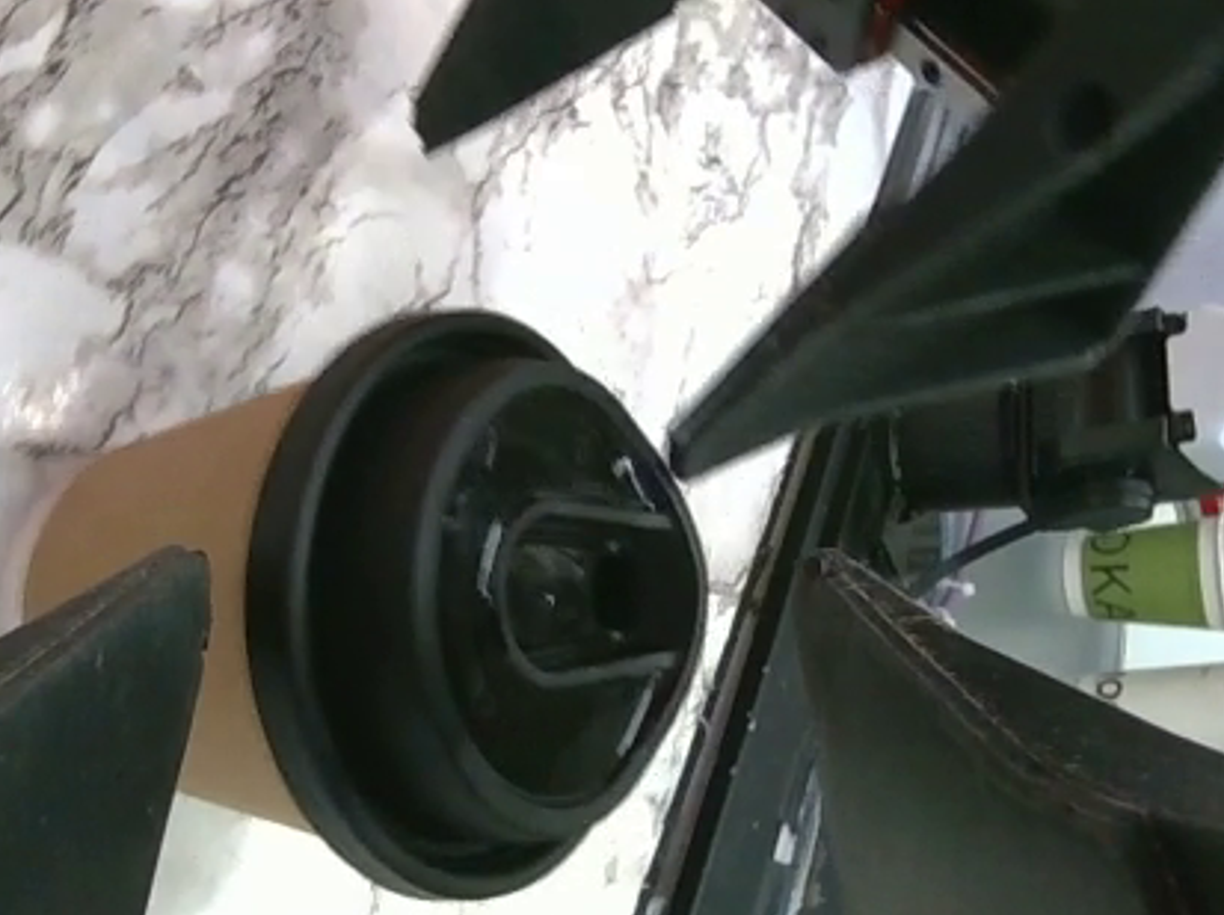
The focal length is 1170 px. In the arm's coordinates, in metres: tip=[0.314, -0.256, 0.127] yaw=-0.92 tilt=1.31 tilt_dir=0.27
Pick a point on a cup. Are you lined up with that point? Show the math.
Cup: pixel (440, 528)
Going straight down, the gripper lands at: (456, 581)
Gap right in the picture: about -0.004 m
Gap up in the picture: about 0.006 m
Picture right, in the arm's axes = (cos(yaw), sin(yaw)) = (cos(-0.92), sin(-0.92)) = (0.606, -0.796)
Picture up, in the arm's axes = (-sin(yaw), cos(yaw)) = (0.796, 0.606)
Move = gap right * picture right + gap up * picture up = -0.004 * (0.606, -0.796) + 0.006 * (0.796, 0.606) = (0.002, 0.007) m
Target = tip + move = (0.314, -0.256) + (0.002, 0.007) = (0.316, -0.249) m
Distance to move = sqrt(0.002^2 + 0.007^2) = 0.007 m
Lined up (within 0.02 m)? 0.007 < 0.02, so yes
